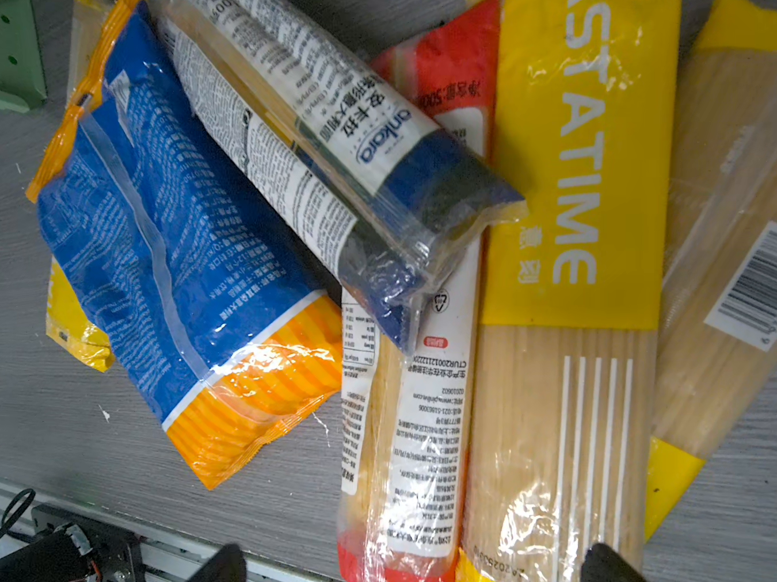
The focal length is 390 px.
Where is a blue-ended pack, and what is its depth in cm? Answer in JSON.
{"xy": [167, 238], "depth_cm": 24.2}
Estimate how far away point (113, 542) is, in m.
0.389
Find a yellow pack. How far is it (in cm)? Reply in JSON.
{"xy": [566, 346], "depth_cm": 15.0}
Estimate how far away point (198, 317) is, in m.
0.221
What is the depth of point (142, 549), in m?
0.390
